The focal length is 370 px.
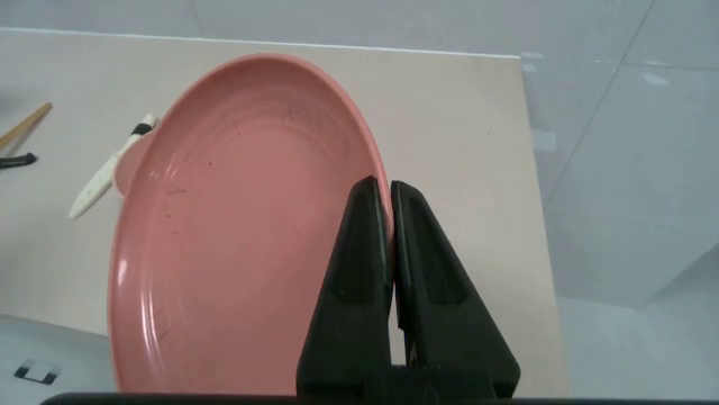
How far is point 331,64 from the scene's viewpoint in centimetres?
67.9

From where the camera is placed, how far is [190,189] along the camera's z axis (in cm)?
20.2

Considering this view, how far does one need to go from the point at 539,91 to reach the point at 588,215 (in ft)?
1.261

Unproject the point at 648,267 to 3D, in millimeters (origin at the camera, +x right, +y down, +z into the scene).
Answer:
(794, 186, 989)

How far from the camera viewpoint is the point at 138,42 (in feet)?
2.514

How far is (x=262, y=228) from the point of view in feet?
0.579

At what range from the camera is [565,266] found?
3.432ft

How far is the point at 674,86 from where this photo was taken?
64.9cm

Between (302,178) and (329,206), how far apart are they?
0.070ft

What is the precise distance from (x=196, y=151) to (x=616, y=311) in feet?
4.142

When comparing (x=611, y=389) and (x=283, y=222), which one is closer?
(x=283, y=222)

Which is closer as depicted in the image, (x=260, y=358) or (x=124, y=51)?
(x=260, y=358)

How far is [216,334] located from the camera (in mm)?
177

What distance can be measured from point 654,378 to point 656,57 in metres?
0.831

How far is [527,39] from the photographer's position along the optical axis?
63.4 centimetres

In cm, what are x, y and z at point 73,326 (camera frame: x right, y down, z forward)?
(-27.6, 12.6, 36.3)

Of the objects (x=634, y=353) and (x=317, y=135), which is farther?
(x=634, y=353)

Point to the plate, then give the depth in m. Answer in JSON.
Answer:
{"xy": [237, 249], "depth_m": 0.182}
